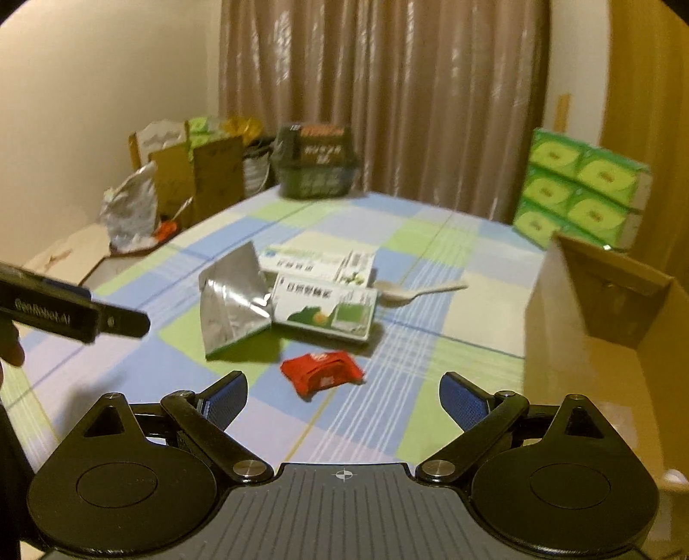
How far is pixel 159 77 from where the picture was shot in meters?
1.31

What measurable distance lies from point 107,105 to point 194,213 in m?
0.91

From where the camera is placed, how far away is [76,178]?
1.13 meters

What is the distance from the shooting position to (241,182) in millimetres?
1443

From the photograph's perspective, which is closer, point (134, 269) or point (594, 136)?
point (134, 269)

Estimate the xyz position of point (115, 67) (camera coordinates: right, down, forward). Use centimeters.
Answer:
(-118.3, -119.7, 103.8)

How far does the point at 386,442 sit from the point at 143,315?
0.682 ft

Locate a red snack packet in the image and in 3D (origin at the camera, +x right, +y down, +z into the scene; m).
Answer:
(323, 370), at (-0.017, 0.066, 0.286)

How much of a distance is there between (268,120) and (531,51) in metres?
1.42

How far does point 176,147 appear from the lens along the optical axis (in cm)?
112.9

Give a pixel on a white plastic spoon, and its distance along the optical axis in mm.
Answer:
[413, 293], 422 mm

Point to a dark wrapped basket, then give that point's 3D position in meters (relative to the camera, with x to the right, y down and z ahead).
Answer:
(316,161), at (-0.054, -0.291, 0.651)

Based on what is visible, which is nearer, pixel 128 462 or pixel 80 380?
pixel 128 462

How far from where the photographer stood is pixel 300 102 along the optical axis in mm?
1503

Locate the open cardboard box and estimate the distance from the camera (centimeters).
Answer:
[603, 327], 33.9 centimeters

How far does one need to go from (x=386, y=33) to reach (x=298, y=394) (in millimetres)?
1606

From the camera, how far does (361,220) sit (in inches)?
24.61

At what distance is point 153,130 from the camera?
118.7 cm

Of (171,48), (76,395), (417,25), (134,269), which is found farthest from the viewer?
(171,48)

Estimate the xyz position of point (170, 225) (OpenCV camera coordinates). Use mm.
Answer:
(-645, -269, 1076)

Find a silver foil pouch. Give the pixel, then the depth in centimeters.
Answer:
(232, 301), 31.7 centimeters

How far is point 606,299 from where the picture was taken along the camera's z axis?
0.32 metres
